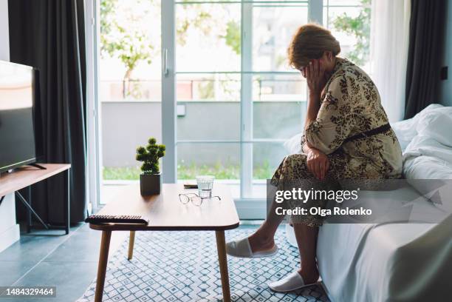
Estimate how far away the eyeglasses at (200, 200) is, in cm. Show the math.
Opposite edges: (178, 195), (221, 200)
True span parallel to the image plane: about 22.1 cm
Apparent span = sqrt((221 - 178)^2 + (200 - 195)^2) = 43 px
Focal length: about 420 px
Distance = focal length * true span / apparent span = 420 * 22.1 / 43 = 215.9 cm
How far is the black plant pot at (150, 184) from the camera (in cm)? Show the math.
Opposite edges: (150, 173), (150, 196)
True span parallel to the image plane: about 12.3 cm
Apparent span = 196 - 173 = 23 px
Distance = focal length * true span / apparent span = 420 * 12.3 / 23 = 224.6 cm
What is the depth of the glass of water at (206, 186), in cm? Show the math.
Opposite edges: (205, 175), (205, 198)
True span parallel to the image plane: about 11.5 cm
Apparent span = 198 - 175 = 23 px
Distance = focal length * true span / apparent span = 420 * 11.5 / 23 = 210.0 cm
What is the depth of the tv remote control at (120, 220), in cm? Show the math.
Opposite edges: (85, 219), (148, 220)
True span parallel to the image plane: about 25.2 cm
Apparent span = sqrt((148 - 85)^2 + (220 - 219)^2) = 63 px
Distance = focal length * true span / apparent span = 420 * 25.2 / 63 = 168.0 cm
